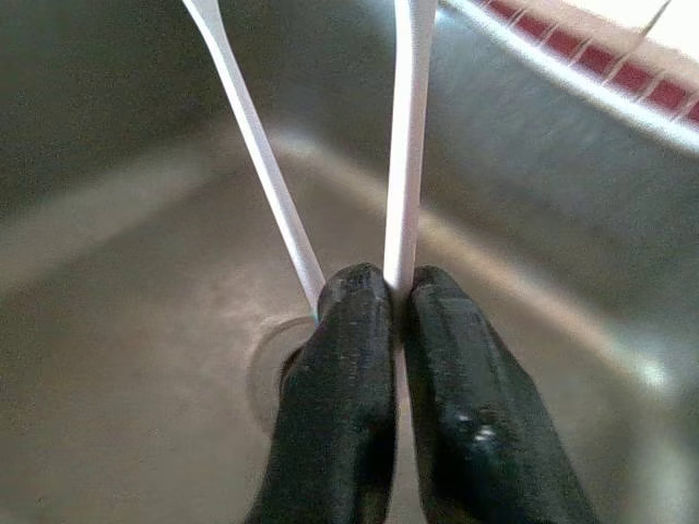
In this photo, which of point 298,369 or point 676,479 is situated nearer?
point 298,369

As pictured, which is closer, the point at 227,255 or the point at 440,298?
the point at 440,298

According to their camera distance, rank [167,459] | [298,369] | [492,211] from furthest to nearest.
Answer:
[492,211] > [167,459] > [298,369]

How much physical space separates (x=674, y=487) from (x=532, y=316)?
119 millimetres

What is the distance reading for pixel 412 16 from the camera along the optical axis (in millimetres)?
75

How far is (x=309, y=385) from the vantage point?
6.1 cm

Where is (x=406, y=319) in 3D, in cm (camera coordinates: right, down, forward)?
(1.1, 1.2, 8.3)

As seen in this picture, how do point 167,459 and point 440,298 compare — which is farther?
point 167,459

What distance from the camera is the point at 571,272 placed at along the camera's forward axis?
27.6 cm

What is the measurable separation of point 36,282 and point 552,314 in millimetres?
325

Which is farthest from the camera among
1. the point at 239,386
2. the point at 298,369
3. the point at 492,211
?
the point at 492,211

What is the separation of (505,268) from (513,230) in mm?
31

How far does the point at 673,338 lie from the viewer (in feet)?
0.83

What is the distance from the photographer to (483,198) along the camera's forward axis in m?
0.28

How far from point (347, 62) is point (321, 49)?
2.0 centimetres

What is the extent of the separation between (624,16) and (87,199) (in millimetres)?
356

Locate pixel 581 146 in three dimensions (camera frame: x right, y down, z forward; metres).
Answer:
(0.125, -0.059, 0.230)

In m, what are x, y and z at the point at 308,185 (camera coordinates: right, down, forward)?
(-0.031, -0.054, 0.325)

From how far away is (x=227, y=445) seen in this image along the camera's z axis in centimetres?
22.4

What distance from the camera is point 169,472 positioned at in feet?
0.70

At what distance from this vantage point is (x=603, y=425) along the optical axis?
0.897 feet

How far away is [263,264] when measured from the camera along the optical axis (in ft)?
0.96

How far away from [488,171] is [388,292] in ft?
0.68
